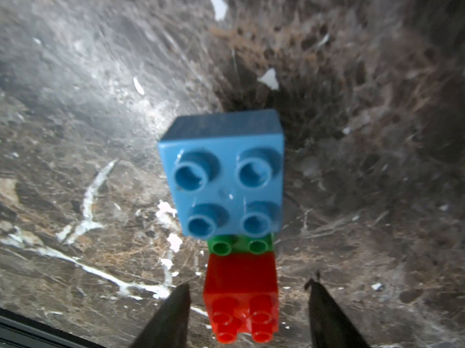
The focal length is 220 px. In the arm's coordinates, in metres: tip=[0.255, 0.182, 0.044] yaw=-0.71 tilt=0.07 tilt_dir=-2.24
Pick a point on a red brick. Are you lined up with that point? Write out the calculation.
Red brick: pixel (240, 290)
Where the gripper would land: (246, 294)
Gap right in the picture ≈ -0.002 m
Gap up in the picture ≈ 0.007 m
Picture right, in the arm's axes = (cos(yaw), sin(yaw)) = (cos(-0.71), sin(-0.71)) = (0.758, -0.652)
Picture up, in the arm's axes = (-sin(yaw), cos(yaw)) = (0.652, 0.758)
Move = gap right × picture right + gap up × picture up = -0.002 × (0.758, -0.652) + 0.007 × (0.652, 0.758) = (0.003, 0.007) m
Goal = tip + move = (0.255, 0.182) + (0.003, 0.007) = (0.258, 0.189) m
Distance to move = √(0.003² + 0.007²) = 0.008 m
Lined up (within 0.02 m)? 0.008 < 0.02, so yes
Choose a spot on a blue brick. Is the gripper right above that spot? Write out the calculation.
Blue brick: pixel (223, 173)
Where the gripper would land: (246, 294)
Gap right in the picture ≈ -0.007 m
Gap up in the picture ≈ 0.061 m
Picture right, in the arm's axes = (cos(yaw), sin(yaw)) = (cos(-0.71), sin(-0.71)) = (0.758, -0.652)
Picture up, in the arm's axes = (-sin(yaw), cos(yaw)) = (0.652, 0.758)
Move = gap right × picture right + gap up × picture up = -0.007 × (0.758, -0.652) + 0.061 × (0.652, 0.758) = (0.034, 0.051) m
Goal = tip + move = (0.255, 0.182) + (0.034, 0.051) = (0.289, 0.233) m
Distance to move = √(0.034² + 0.051²) = 0.061 m
Lined up (within 0.02 m)? 0.061 ≥ 0.02, so no
